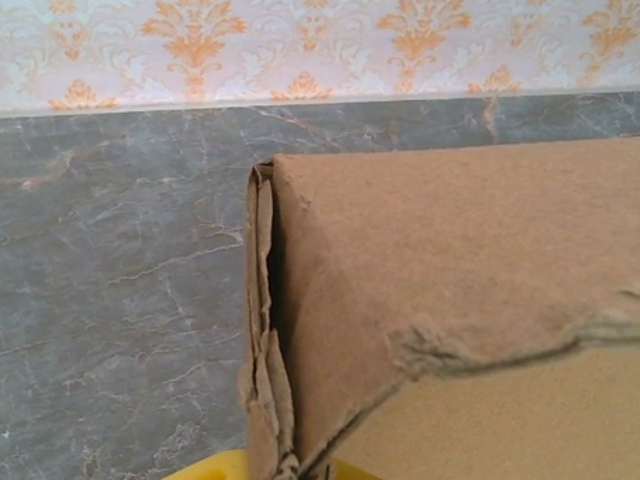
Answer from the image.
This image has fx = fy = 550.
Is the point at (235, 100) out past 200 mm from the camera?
yes
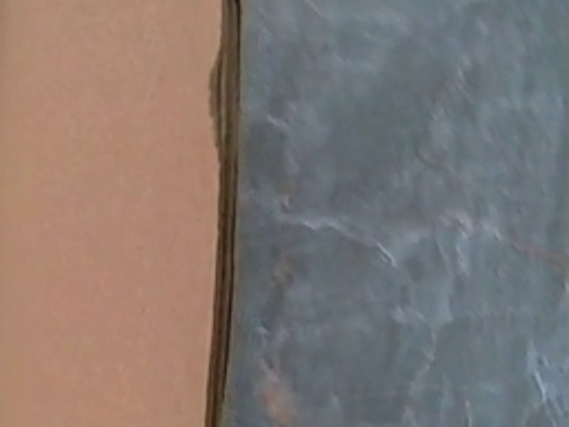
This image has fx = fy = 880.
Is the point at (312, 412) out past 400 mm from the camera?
no
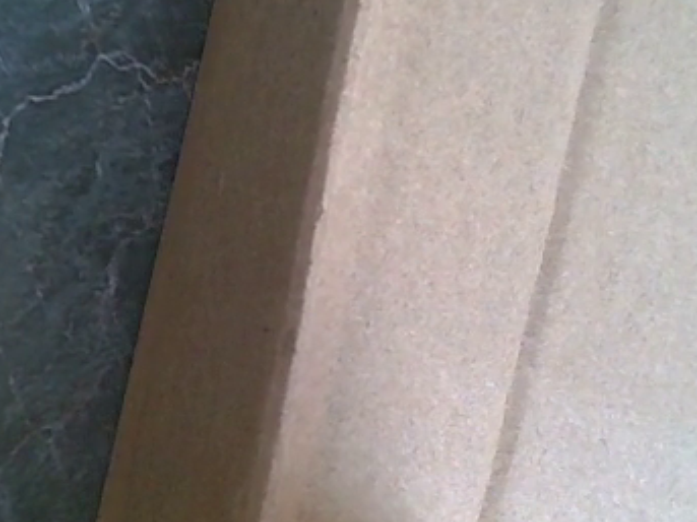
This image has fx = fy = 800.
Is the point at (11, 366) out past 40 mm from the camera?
yes
